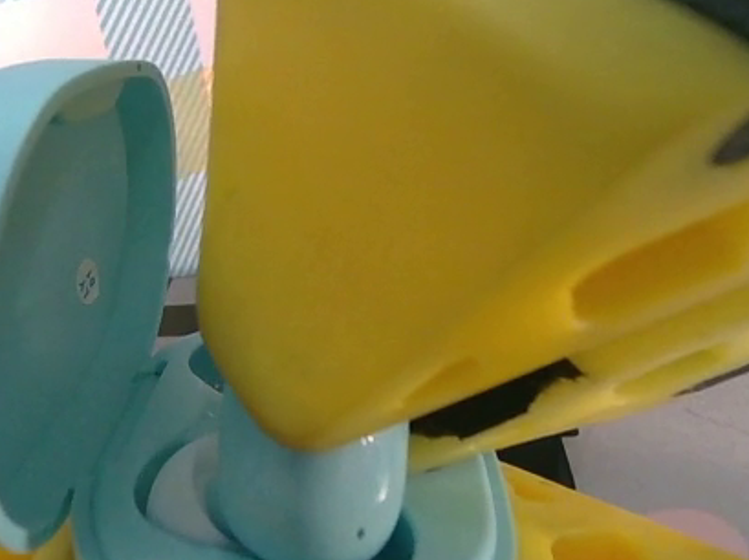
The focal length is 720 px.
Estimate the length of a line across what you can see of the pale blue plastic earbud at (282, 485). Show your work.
Real size ≈ 1.6 cm
Edge pixels: (218, 473), (399, 509)
Apparent size = sqrt((399 - 218)^2 + (509 - 473)^2) = 185 px
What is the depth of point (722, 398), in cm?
41.8
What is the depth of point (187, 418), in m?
0.08
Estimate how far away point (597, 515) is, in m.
0.07
